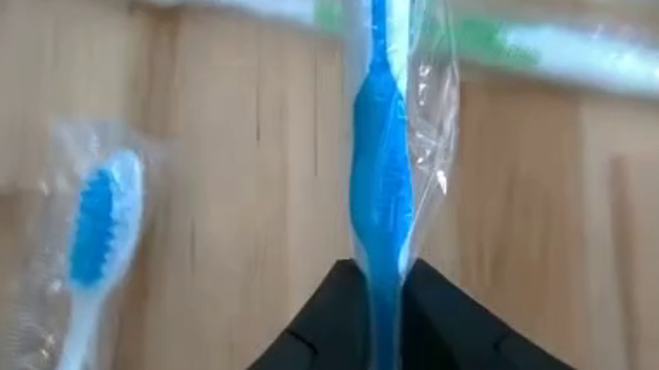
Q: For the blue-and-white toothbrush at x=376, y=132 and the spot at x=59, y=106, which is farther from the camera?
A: The spot at x=59, y=106
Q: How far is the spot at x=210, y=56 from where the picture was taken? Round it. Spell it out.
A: Fifteen centimetres
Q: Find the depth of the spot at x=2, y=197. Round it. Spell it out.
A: Fourteen centimetres
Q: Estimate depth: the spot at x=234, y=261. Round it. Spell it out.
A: Fourteen centimetres
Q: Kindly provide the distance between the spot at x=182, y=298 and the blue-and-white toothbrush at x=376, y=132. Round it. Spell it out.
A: Seven centimetres
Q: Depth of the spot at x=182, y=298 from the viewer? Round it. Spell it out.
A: Fourteen centimetres
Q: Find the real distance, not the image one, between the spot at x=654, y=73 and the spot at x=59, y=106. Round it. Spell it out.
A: Sixteen centimetres
